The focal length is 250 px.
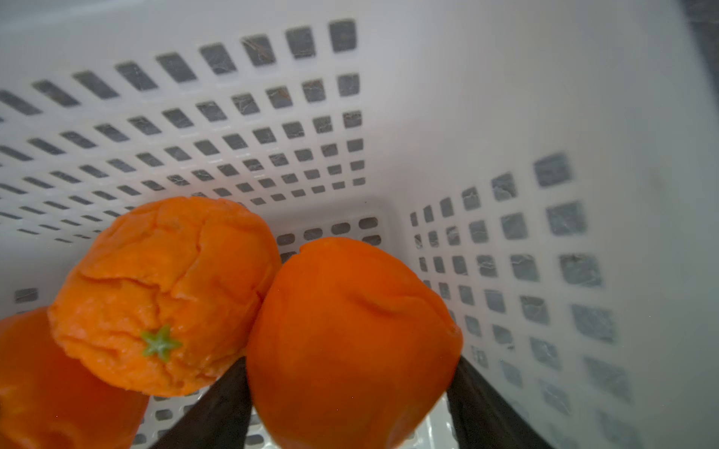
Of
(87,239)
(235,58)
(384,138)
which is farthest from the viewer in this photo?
(87,239)

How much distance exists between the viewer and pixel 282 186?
0.381ft

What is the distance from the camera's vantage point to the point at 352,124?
0.088 metres

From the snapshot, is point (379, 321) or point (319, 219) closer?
point (379, 321)

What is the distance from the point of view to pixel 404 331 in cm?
7.6

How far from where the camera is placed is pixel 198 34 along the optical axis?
0.181 ft

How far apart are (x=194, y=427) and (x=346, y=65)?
0.094 metres

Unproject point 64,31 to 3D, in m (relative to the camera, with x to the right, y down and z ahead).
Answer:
(-0.063, -0.038, 0.052)

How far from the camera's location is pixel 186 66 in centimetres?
6.1

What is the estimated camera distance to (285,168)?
0.105 metres

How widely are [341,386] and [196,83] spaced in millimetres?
87

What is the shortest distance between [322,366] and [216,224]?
5.7 cm

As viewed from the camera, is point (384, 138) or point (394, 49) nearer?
point (394, 49)

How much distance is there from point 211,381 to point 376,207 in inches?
3.99

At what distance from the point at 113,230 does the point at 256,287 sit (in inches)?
2.00

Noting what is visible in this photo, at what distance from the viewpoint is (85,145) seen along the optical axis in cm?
7.7

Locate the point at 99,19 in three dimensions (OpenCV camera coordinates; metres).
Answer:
(-0.054, -0.040, 0.051)

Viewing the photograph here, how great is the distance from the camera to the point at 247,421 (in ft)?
0.289

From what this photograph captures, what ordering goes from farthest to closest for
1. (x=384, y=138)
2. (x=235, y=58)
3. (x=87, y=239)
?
(x=87, y=239) > (x=384, y=138) > (x=235, y=58)

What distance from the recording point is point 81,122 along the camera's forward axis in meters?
0.070

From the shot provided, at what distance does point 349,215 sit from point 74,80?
10.9cm

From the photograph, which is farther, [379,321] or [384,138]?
[384,138]

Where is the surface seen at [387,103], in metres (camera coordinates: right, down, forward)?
(0.009, -0.036, 0.080)
